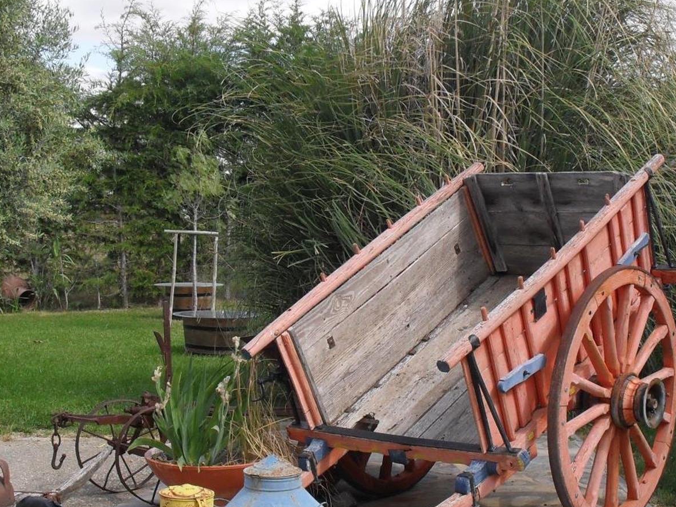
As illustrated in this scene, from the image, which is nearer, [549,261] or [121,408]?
[549,261]

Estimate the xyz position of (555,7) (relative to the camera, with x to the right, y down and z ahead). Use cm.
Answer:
(131, -147, 628)

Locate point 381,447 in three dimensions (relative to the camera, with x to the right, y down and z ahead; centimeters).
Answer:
(17, 78, 414)

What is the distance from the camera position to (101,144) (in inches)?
373

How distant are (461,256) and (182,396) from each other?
1583 mm

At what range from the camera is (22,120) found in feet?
27.4

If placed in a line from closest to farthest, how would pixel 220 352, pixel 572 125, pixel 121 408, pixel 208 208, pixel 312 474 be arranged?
1. pixel 312 474
2. pixel 572 125
3. pixel 121 408
4. pixel 220 352
5. pixel 208 208

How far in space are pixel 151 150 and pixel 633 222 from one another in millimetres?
13530

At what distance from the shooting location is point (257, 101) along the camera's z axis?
22.3 ft

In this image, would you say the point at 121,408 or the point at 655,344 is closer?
the point at 655,344

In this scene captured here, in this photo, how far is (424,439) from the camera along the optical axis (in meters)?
4.16

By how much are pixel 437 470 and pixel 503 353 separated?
2256mm

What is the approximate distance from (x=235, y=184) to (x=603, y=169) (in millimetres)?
2300

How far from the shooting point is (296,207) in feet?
19.7

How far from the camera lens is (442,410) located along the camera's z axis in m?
4.74

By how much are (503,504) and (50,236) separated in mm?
13409

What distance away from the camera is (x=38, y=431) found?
7.41 metres

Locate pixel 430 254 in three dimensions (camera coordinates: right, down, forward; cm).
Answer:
(45, 1, 505)

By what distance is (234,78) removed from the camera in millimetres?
7103

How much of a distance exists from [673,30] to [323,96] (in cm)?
222

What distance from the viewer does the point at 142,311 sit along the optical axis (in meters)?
17.7

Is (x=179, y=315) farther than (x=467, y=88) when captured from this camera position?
Yes

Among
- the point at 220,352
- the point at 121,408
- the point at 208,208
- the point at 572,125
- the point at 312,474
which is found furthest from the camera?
the point at 208,208
